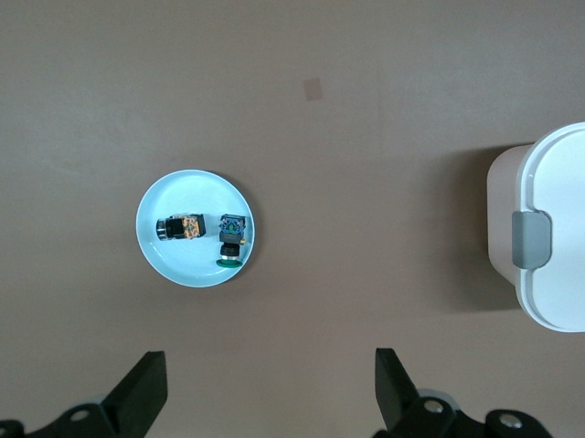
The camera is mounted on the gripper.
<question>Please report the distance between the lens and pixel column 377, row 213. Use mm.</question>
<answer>540 millimeters.</answer>
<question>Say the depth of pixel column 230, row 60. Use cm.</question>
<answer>51.0 centimeters.</answer>
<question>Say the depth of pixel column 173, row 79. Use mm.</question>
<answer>519 millimeters.</answer>
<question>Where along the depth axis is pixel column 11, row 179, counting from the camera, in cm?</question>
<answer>55.8 centimeters.</answer>
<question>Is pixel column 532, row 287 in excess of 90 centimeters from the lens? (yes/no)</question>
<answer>No.</answer>
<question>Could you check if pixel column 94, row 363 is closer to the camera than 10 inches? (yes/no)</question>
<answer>No.</answer>
